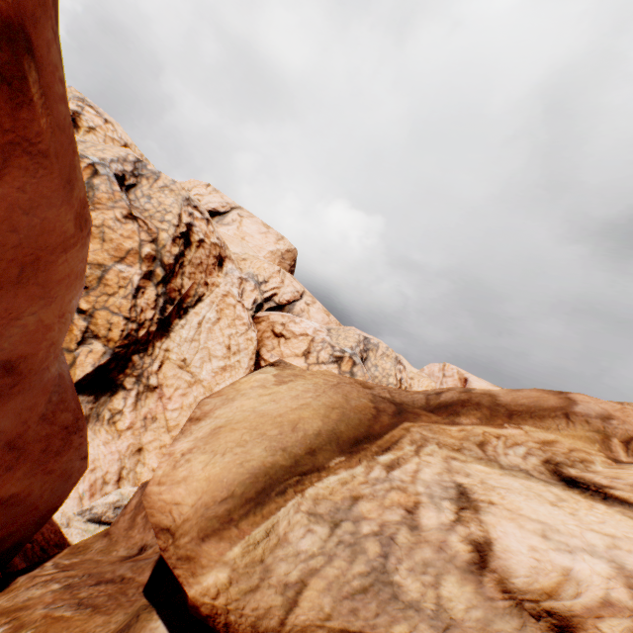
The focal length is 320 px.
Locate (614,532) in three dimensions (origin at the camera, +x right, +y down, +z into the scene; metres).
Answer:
(2.26, 1.64, 2.40)

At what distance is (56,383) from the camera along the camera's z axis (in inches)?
228

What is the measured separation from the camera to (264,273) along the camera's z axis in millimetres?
37062

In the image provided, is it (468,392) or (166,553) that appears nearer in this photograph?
(166,553)

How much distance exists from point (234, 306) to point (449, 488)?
29.6m

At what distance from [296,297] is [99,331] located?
22.6 m

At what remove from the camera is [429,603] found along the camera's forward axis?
2393 millimetres

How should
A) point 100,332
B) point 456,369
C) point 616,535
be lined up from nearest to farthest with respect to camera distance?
point 616,535 → point 100,332 → point 456,369

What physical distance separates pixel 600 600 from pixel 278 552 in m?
2.28

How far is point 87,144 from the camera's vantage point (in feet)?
75.7

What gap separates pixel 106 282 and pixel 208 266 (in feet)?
30.1

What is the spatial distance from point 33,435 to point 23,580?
79.1 inches

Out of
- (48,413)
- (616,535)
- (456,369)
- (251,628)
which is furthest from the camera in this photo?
(456,369)

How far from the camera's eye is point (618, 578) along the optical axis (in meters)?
2.08

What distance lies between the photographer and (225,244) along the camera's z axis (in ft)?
109

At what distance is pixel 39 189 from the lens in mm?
3449

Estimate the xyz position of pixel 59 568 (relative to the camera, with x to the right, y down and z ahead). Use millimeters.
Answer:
(-4010, 3933, 4945)

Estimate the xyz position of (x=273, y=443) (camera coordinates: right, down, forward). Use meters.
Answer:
(-0.50, 1.49, 3.71)

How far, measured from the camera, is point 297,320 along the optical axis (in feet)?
118

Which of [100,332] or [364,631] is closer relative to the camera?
[364,631]

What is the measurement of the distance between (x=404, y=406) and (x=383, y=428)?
192 cm

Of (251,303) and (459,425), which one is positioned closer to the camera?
(459,425)

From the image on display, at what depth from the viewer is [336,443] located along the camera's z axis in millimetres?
3961
